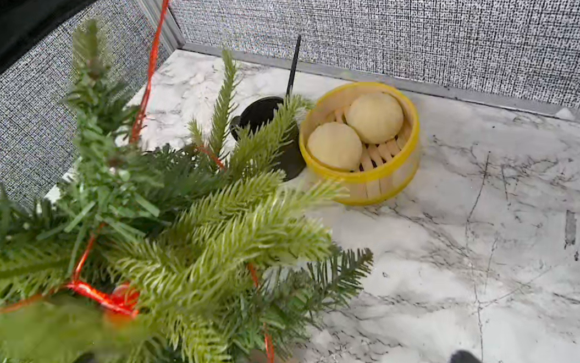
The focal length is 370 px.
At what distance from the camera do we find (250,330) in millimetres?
221

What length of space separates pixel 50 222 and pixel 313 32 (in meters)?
0.580

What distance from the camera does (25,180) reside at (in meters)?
0.758

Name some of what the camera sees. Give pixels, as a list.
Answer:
- string lights (161, 18)

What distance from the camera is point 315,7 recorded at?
61.1 cm

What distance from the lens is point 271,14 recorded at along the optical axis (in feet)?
2.223

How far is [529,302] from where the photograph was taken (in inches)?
15.96

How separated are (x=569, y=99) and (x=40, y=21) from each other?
0.581m

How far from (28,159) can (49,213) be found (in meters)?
0.736

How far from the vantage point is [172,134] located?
0.723m

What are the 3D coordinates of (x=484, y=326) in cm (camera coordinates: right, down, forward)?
(20.4, 14.2, 40.5)

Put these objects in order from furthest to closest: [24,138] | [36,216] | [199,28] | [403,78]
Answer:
1. [199,28]
2. [24,138]
3. [403,78]
4. [36,216]

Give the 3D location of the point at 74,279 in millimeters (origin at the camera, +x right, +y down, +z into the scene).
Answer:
(-98, 41, 164)

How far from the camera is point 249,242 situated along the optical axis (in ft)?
0.493

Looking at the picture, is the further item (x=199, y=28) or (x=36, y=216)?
(x=199, y=28)

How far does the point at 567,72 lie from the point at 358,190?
28.9cm

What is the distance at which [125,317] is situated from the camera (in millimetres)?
165

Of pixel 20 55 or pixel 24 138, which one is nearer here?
pixel 20 55
